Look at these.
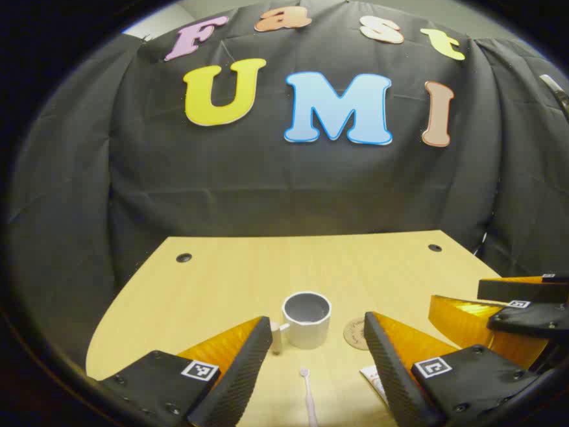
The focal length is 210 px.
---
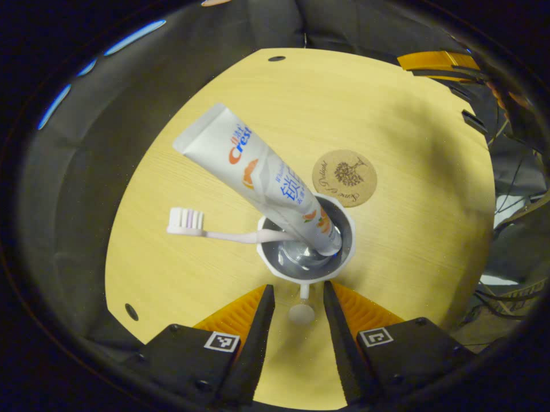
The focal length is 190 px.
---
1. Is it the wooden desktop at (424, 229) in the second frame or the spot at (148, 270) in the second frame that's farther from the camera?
the spot at (148, 270) in the second frame
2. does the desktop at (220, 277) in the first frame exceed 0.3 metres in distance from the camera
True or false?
true
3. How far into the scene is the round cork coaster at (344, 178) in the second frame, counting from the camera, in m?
0.244 metres
